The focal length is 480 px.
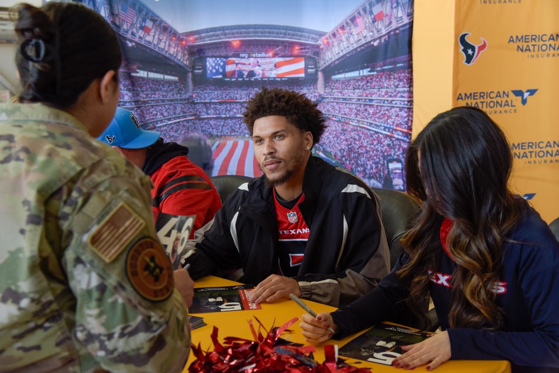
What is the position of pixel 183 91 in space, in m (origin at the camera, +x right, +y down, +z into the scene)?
(-0.93, -0.92, 4.66)

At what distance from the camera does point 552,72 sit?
407 centimetres

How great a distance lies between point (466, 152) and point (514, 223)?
238 millimetres

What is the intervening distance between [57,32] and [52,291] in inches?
16.1

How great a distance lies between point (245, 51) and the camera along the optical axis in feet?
14.9

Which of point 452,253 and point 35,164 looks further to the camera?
point 452,253

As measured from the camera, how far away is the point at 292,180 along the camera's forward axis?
2.32 meters

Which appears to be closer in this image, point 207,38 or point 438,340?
point 438,340

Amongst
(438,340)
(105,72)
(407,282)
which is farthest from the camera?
(407,282)

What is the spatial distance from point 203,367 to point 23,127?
0.70 m

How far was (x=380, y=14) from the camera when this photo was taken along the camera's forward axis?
4254 millimetres

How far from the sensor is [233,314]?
1.57m

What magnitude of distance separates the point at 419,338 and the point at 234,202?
123cm

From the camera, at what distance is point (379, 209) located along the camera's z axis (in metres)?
2.20

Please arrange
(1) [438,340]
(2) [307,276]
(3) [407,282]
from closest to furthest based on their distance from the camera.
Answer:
(1) [438,340]
(3) [407,282]
(2) [307,276]

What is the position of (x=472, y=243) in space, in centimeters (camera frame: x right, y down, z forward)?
(56, 17, 140)

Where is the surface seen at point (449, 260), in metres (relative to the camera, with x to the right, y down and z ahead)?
(0.53, 0.23, 1.51)

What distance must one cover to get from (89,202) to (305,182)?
157cm

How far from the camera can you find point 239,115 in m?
4.69

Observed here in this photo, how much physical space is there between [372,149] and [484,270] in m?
3.21

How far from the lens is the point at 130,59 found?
4492mm

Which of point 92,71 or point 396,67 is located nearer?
point 92,71

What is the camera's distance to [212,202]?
2672mm
